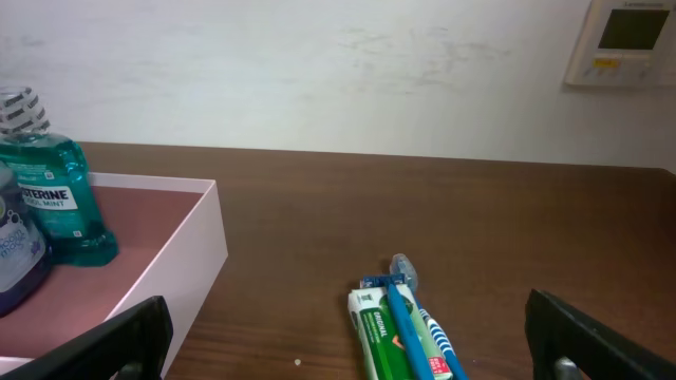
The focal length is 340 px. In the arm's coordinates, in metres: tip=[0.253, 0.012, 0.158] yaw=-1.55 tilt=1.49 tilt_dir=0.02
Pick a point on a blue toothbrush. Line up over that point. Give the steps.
Blue toothbrush: pixel (374, 281)
Where the gripper would land: below the picture
Offset right in the picture ≈ 0.037 m
Offset up in the picture ≈ 0.162 m
Picture right, in the arm's axes = (cos(yaw), sin(yaw)) = (cos(-1.55), sin(-1.55)) = (0.021, -1.000)
Picture up, in the arm's axes = (-sin(yaw), cos(yaw)) = (1.000, 0.021)
Move = offset right · picture right + offset up · picture up = 0.037 · (0.021, -1.000) + 0.162 · (1.000, 0.021) = (0.163, -0.034) m
Goal = tip + move = (0.253, 0.012) + (0.163, -0.034) = (0.416, -0.022) m
Length of the move = √(0.163² + (-0.034)²) = 0.167 m
Lined up before the move (within 0.02 m)? 0.167 ≥ 0.02, so no
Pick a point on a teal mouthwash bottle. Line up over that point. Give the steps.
Teal mouthwash bottle: pixel (40, 153)
Where the gripper would land: below the picture
Offset right in the picture ≈ -0.246 m
Offset up in the picture ≈ 0.191 m
Picture right, in the arm's axes = (cos(yaw), sin(yaw)) = (cos(-1.55), sin(-1.55)) = (0.021, -1.000)
Picture up, in the arm's axes = (-sin(yaw), cos(yaw)) = (1.000, 0.021)
Move = offset right · picture right + offset up · picture up = -0.246 · (0.021, -1.000) + 0.191 · (1.000, 0.021) = (0.186, 0.250) m
Goal = tip + move = (0.253, 0.012) + (0.186, 0.250) = (0.439, 0.262) m
Length of the move = √(0.186² + 0.250²) = 0.312 m
Lined up before the move (within 0.02 m)? 0.312 ≥ 0.02, so no
